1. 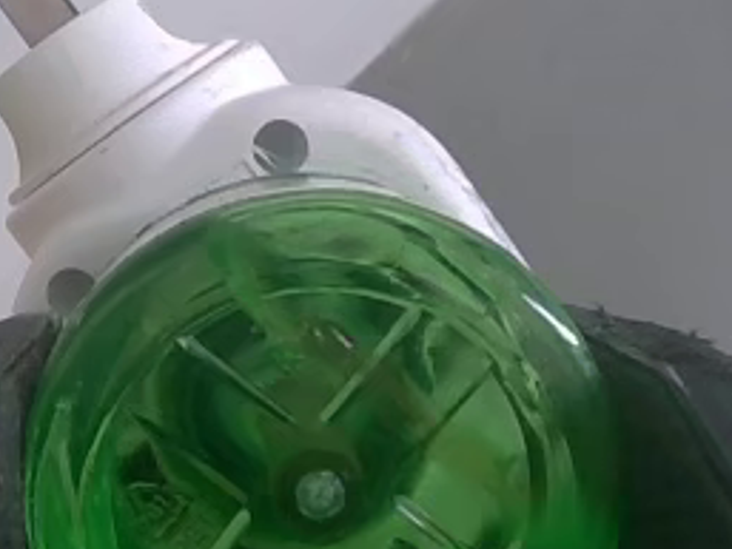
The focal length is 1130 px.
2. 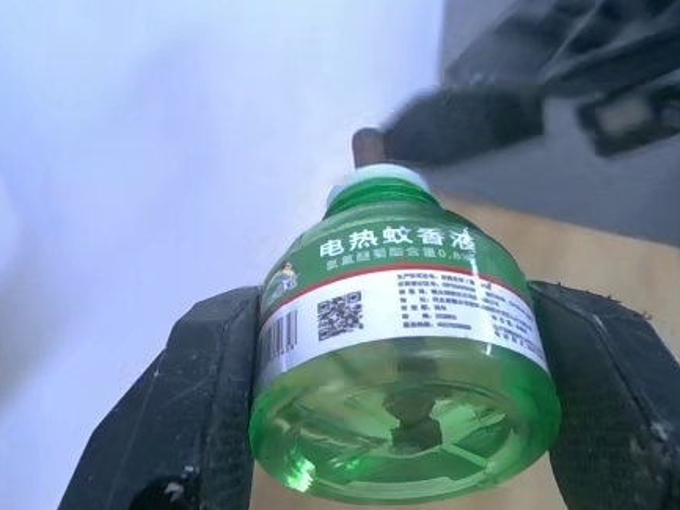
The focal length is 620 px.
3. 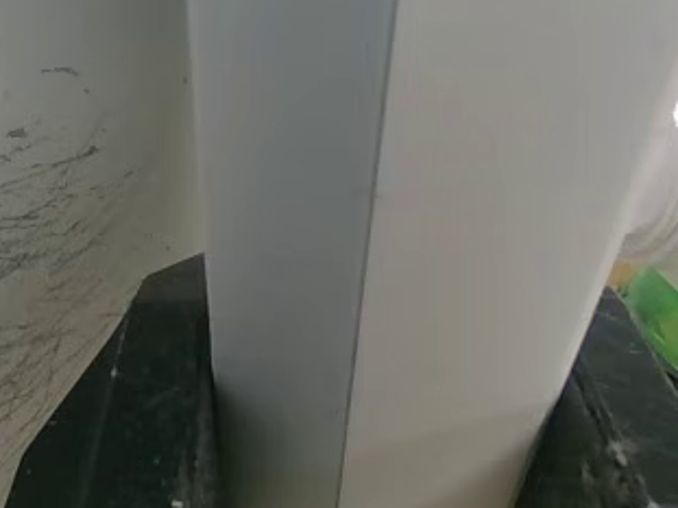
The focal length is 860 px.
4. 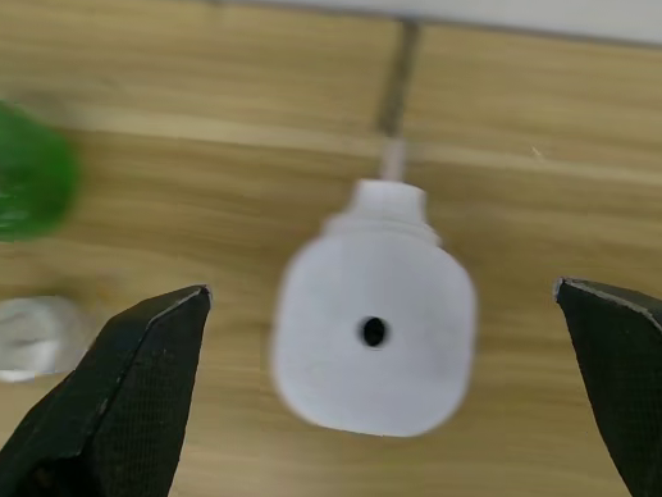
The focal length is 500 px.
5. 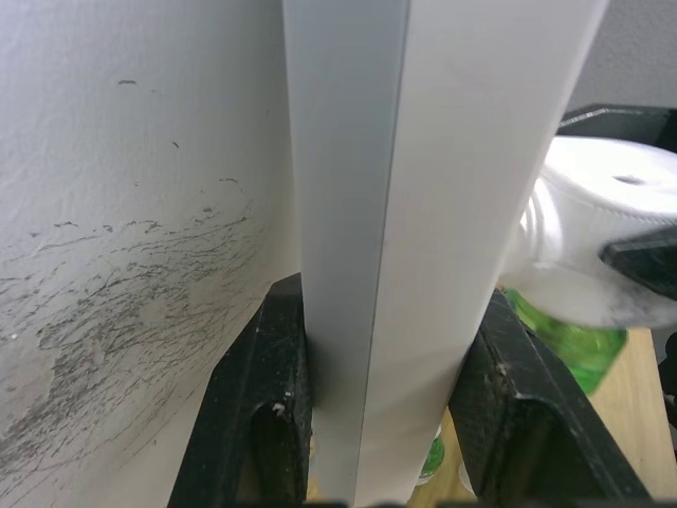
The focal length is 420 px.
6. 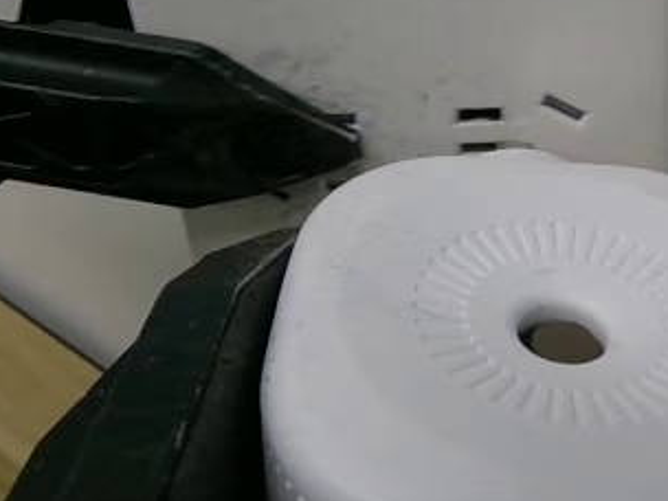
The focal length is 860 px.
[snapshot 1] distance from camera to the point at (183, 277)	8.3 cm.
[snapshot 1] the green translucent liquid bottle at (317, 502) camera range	8.4 cm.
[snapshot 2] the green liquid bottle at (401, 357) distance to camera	6.9 cm.
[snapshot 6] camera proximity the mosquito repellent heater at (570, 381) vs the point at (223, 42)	The mosquito repellent heater at (570, 381).
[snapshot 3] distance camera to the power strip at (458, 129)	5.2 cm.
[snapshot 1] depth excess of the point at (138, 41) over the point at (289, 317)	2.4 cm.
